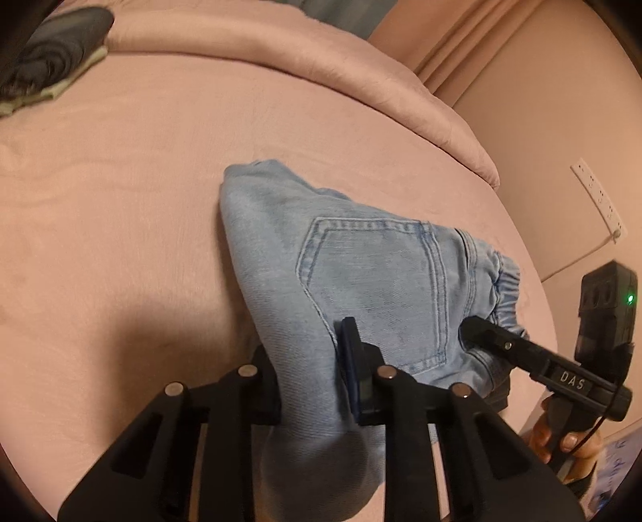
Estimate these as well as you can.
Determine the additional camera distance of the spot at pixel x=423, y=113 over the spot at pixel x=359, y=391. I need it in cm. 43.1 centimeters
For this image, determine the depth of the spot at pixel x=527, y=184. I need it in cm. 78.8 centimeters
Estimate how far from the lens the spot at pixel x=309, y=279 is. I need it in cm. 14.3 centimeters
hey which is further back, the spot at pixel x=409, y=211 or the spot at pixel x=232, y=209 The spot at pixel x=409, y=211
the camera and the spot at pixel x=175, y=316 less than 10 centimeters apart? Nope
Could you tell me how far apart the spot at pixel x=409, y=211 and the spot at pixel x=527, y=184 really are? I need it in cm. 99.5 centimeters
